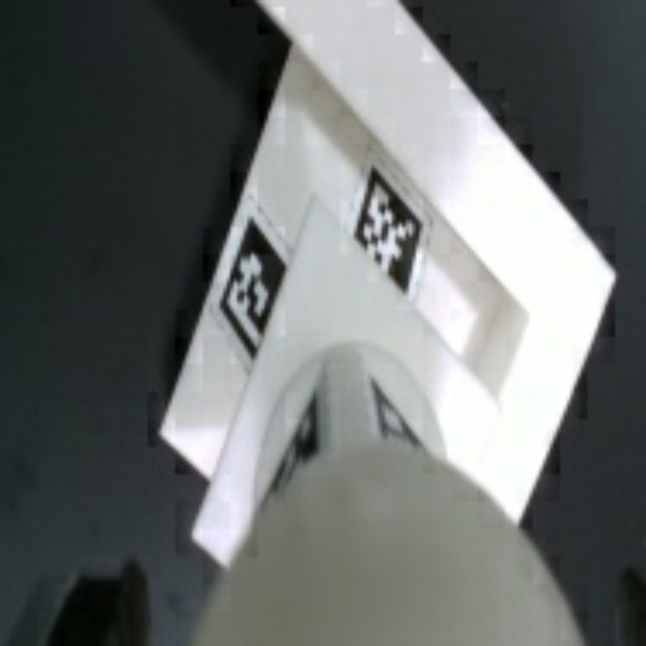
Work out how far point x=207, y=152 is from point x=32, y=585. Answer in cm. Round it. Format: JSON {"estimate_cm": 11}
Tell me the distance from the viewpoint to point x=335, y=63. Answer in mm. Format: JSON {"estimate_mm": 154}
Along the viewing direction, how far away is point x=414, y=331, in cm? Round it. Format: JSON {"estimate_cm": 13}
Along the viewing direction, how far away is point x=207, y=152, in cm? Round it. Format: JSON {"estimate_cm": 18}
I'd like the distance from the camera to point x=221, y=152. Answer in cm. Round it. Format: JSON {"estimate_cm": 18}
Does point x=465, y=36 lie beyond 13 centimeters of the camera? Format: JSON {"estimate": true}
